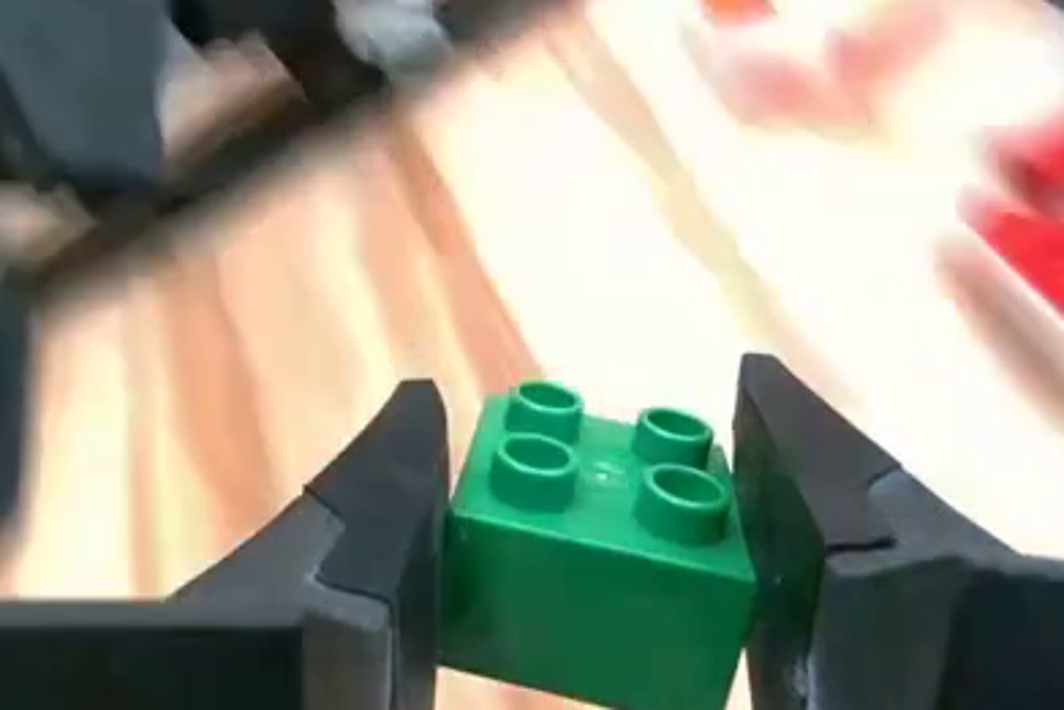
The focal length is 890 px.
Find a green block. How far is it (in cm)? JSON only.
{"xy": [600, 567], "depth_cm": 7.9}
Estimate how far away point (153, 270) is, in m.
0.685
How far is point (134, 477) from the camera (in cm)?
57.3
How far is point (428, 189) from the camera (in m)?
0.593
